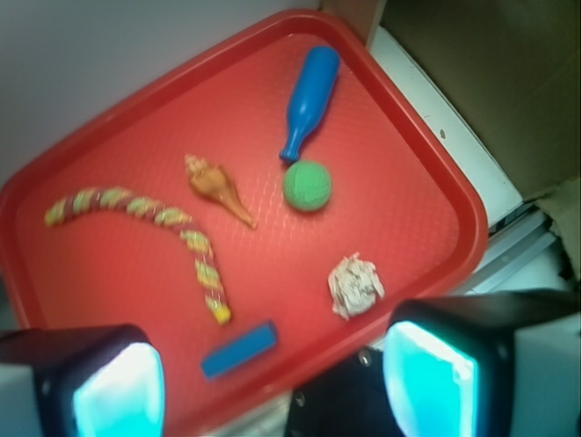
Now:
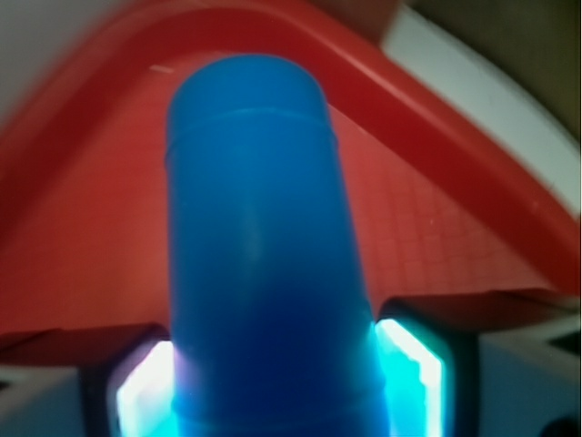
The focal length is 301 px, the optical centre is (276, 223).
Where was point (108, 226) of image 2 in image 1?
[251, 78]
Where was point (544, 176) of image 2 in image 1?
[425, 112]
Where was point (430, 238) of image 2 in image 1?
[362, 116]
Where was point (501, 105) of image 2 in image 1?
[415, 81]
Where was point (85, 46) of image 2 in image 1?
[265, 16]
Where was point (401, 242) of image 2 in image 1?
[351, 114]
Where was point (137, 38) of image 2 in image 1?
[283, 19]
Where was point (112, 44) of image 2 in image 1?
[274, 18]
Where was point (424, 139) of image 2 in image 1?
[369, 78]
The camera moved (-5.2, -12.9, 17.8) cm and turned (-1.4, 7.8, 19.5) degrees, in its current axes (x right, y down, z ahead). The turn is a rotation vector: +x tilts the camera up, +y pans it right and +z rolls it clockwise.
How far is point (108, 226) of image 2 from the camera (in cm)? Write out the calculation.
In image 1: (251, 78)
Lens distortion: small
Without the rotation = (251, 78) rotated by (1.4, -7.8, -19.5) degrees = (158, 89)
Parallax in y = 89 − 226 = -137 px
Pixels from centre = 89 − 223 = -134 px
Depth = (focal length × move down − pixels from centre × move ahead) ÷ parallax = (301 × (-12.9) − (-134) × 17.8) ÷ (-137) = (-3882.9 − (-2385.2)) ÷ (-137) = -1497.7 ÷ (-137) = 10.9 cm
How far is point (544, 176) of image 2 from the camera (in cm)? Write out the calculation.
In image 1: (425, 112)
Lens distortion: too large to triangulate
Estimated depth ≈ 11.6 cm
